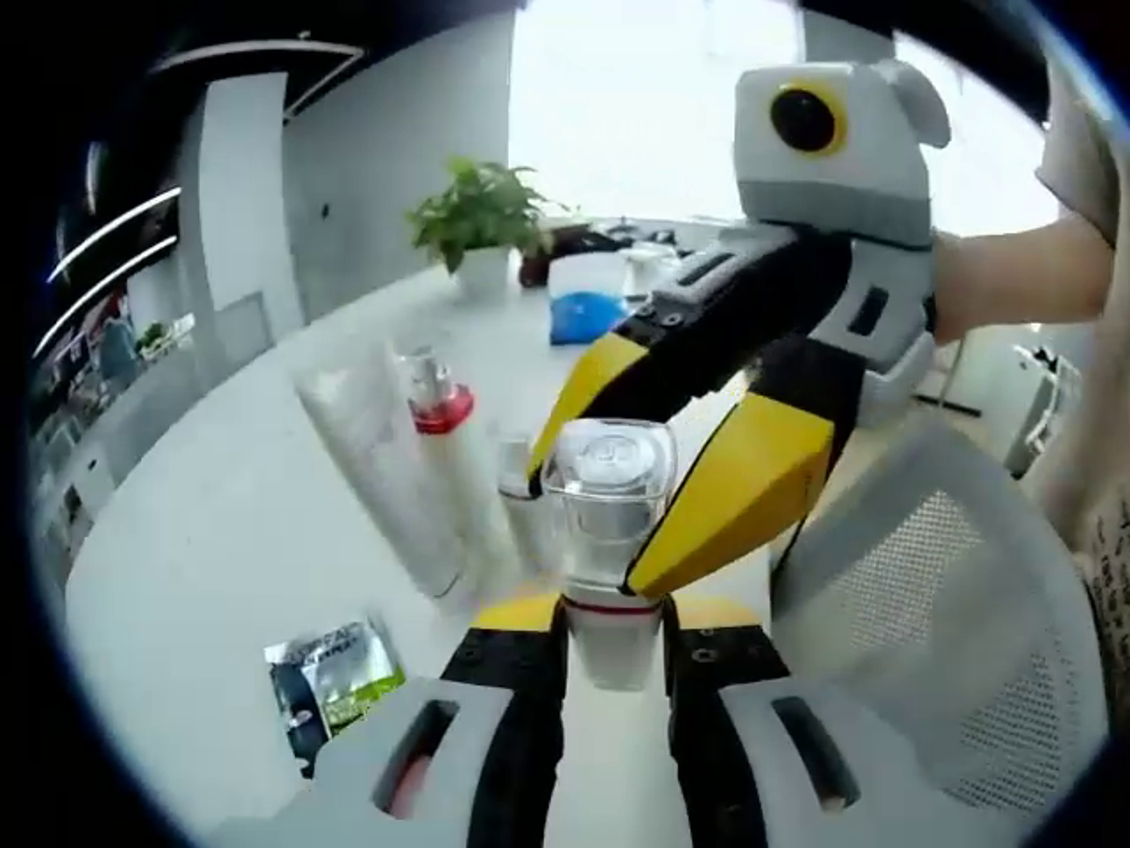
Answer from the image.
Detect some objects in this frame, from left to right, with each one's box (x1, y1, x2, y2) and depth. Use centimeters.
small white bottle: [404, 346, 519, 601], 19.9 cm
green potted plant: [408, 157, 549, 300], 72.2 cm

